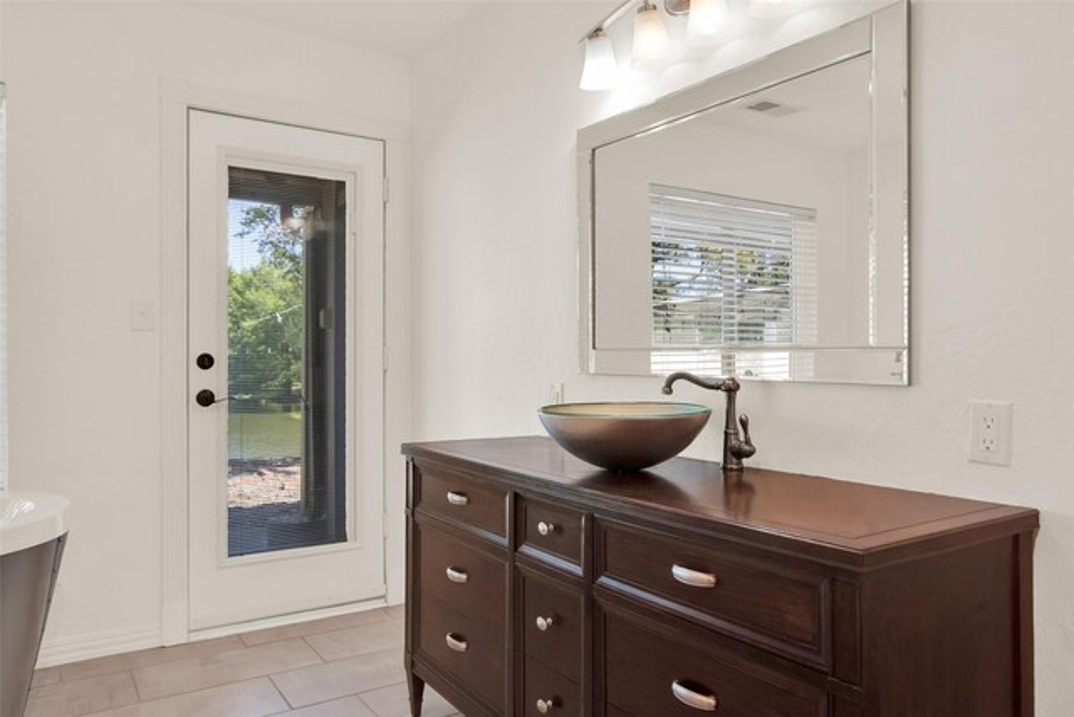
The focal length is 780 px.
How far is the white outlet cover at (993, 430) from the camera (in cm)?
142.9
